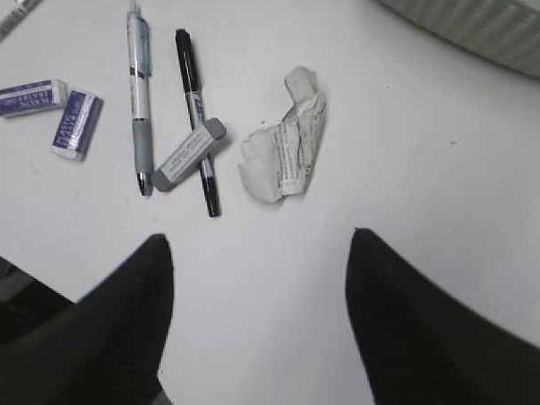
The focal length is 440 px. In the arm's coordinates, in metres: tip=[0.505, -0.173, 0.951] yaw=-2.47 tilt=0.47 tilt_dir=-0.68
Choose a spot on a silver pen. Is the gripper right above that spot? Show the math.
Silver pen: pixel (23, 4)
Going straight down, the gripper lands at: (285, 218)
Error right in the image ≈ -0.193 m
Error up in the image ≈ 0.159 m
Image right, in the arm's axes = (cos(yaw), sin(yaw)) = (cos(-2.47), sin(-2.47)) = (-0.783, -0.622)
Image up, in the arm's axes = (-sin(yaw), cos(yaw)) = (0.622, -0.783)
Move = error right × image right + error up × image up = -0.193 × (-0.783, -0.622) + 0.159 × (0.622, -0.783) = (0.250, -0.004) m
Target = tip + move = (0.505, -0.173) + (0.250, -0.004) = (0.755, -0.177) m
Length of the move = √(0.250² + (-0.004)²) = 0.250 m
Lined up (within 0.02 m)? 0.250 ≥ 0.02, so no
